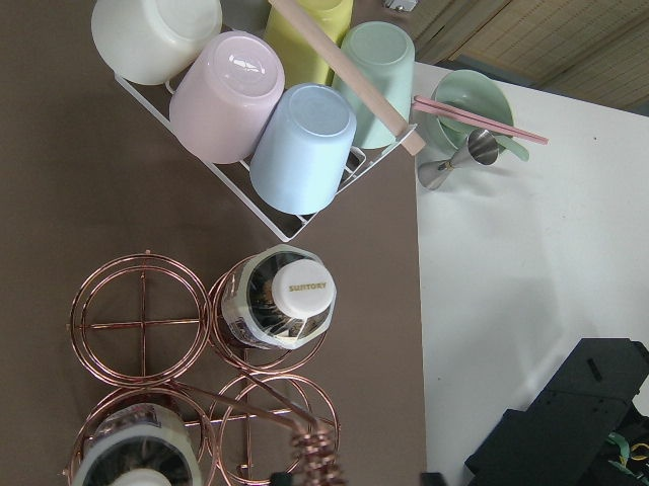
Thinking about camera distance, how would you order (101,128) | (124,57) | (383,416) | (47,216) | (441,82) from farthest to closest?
(441,82), (383,416), (101,128), (47,216), (124,57)

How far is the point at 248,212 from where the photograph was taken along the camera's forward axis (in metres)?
0.462

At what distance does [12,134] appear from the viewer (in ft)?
1.311

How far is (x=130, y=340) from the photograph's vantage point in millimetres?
403

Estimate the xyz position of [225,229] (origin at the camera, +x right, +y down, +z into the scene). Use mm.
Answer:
(-95, -16, 451)

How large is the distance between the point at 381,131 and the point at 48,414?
353mm

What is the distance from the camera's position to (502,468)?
52.8 centimetres

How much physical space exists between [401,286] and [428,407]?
0.621ft

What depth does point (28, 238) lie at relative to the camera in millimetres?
390

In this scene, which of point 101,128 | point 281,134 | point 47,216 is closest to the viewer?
point 281,134

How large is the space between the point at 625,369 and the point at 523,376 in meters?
0.129

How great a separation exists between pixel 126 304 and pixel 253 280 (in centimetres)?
15.7

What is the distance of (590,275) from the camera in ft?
2.456

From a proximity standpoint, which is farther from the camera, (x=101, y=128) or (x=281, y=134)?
(x=101, y=128)

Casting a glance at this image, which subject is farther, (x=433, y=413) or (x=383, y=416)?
(x=433, y=413)

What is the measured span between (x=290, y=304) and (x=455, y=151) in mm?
411

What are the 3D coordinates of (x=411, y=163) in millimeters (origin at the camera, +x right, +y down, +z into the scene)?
(99, -94, 539)

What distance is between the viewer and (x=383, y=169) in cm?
52.5

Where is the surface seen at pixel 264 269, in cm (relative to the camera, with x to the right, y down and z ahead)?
(-4.0, 1.6, 31.4)

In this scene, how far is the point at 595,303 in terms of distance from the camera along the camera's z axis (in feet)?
2.431

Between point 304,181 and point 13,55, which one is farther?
point 13,55

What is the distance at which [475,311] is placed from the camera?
65.5 cm
